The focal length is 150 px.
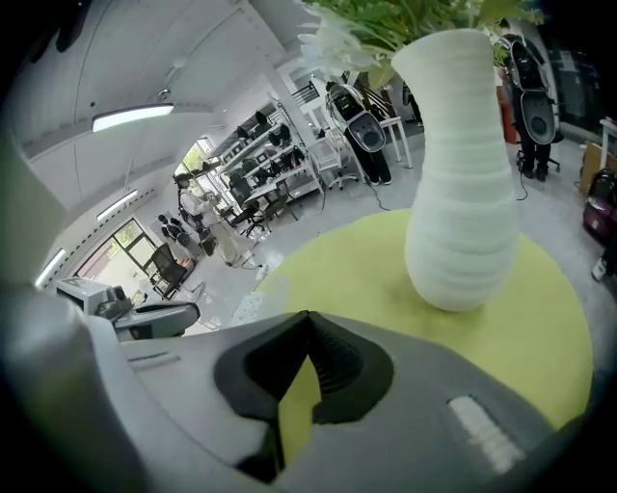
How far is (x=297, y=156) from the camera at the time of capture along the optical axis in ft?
7.18

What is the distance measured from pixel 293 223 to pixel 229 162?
1.82 meters

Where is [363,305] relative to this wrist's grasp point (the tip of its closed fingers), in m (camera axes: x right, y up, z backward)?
(0.072, -0.022, -0.052)

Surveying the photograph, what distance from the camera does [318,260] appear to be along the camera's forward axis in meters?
0.26

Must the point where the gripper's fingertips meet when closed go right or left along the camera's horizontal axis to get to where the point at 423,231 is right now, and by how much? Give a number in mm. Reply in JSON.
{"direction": "right", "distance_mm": 91}

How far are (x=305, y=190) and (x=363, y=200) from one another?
143.8 cm

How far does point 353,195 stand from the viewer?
193.7 centimetres

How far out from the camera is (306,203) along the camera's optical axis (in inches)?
102.48

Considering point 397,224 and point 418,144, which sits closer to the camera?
point 397,224

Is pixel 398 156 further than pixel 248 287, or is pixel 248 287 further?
pixel 398 156

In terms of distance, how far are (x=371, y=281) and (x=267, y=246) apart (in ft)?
6.48

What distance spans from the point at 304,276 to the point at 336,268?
6.0 centimetres

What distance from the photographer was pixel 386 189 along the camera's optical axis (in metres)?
1.65

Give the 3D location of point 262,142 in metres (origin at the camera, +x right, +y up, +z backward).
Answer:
(-0.840, 1.830, -2.310)

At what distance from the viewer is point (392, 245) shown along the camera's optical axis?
0.665ft

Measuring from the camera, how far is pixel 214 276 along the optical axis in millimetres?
2197

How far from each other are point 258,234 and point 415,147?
3.57 meters

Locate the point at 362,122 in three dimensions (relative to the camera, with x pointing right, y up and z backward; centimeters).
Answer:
(58.6, 129.3, -125.7)

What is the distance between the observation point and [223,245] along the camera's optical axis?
208.2cm

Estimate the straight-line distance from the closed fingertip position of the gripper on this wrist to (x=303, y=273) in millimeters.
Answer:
148

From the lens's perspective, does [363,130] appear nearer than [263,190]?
Yes

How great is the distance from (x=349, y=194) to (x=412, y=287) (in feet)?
6.88

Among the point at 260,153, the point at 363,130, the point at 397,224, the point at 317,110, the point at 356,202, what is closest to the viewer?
the point at 397,224

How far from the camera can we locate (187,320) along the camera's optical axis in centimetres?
13.5

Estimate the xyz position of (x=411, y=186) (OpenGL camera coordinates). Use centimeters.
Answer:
(119.3, 65.5, -143.2)

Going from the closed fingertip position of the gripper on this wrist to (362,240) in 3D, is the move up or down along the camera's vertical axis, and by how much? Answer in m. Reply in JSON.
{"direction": "up", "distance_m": 0.057}

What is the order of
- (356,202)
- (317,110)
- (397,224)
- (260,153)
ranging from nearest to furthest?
(397,224) → (356,202) → (260,153) → (317,110)
